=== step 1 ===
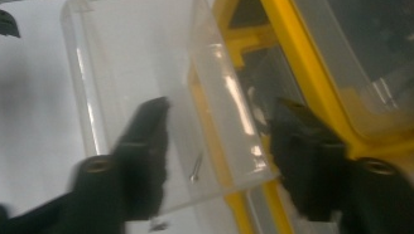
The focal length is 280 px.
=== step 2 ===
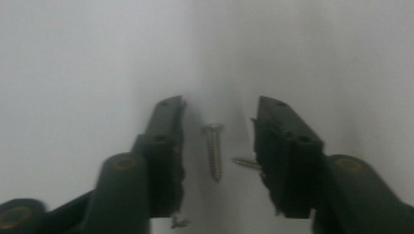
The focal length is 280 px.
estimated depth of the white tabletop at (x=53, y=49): 4.4 inches
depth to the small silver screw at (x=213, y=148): 4.6 inches
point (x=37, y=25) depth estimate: 4.3 inches
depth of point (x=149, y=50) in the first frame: 7.8 inches
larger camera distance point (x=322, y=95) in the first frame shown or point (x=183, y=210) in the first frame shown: point (x=183, y=210) in the first frame shown
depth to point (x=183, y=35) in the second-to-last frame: 7.8 inches
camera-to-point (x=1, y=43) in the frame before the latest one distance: 12.6 inches
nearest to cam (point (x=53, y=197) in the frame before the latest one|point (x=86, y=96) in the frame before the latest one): point (x=86, y=96) in the frame before the latest one
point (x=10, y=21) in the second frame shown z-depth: 4.3 inches
